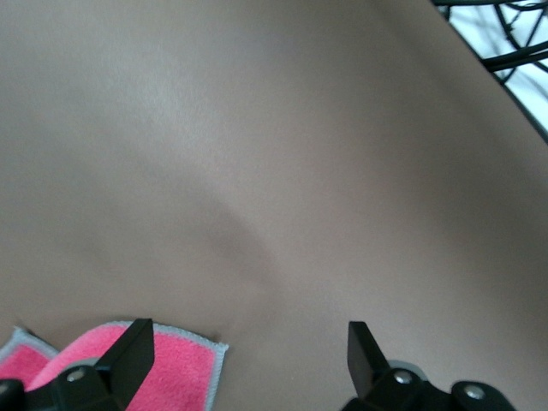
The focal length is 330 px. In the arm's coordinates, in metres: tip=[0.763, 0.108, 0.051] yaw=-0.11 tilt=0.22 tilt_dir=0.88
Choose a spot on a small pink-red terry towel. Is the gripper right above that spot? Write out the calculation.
Small pink-red terry towel: at (181, 381)
Going straight down, the gripper lands at: (249, 303)
Offset right in the image ~ -0.043 m
Offset up in the image ~ -0.046 m
Image right, in the arm's axes = (cos(yaw), sin(yaw)) = (cos(-0.11), sin(-0.11)) = (0.994, -0.110)
Image up, in the arm's axes = (-sin(yaw), cos(yaw)) = (0.110, 0.994)
Move = offset right * image right + offset up * image up = -0.043 * (0.994, -0.110) + (-0.046) * (0.110, 0.994) = (-0.048, -0.041) m
Goal = tip + move = (0.763, 0.108) + (-0.048, -0.041) = (0.715, 0.067) m
Distance to move = sqrt((-0.048)**2 + (-0.041)**2) = 0.063 m
Lined up (within 0.02 m)? 0.063 >= 0.02, so no
